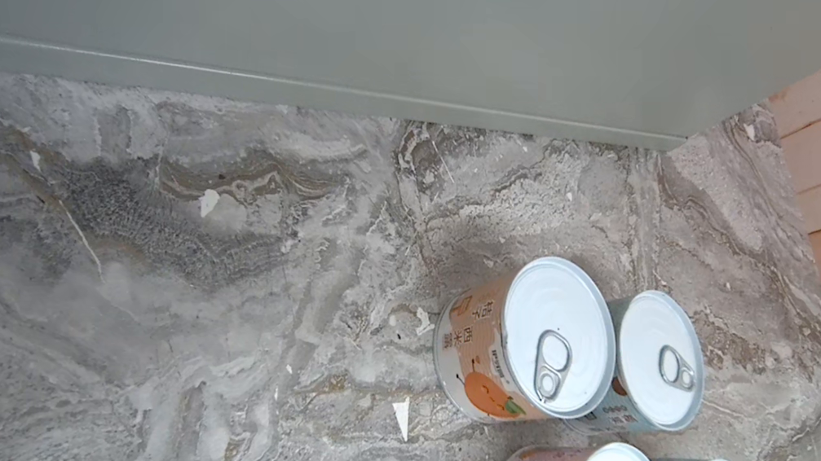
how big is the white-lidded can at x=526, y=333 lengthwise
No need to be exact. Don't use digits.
Four inches.

